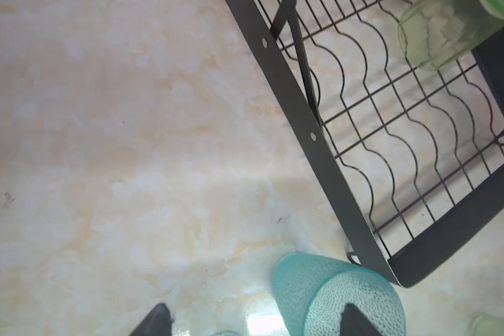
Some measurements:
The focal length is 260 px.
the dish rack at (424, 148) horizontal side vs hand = right
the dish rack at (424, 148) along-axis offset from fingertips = 0.246m
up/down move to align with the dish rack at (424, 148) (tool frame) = 0.035m down
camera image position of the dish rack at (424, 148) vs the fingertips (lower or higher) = higher
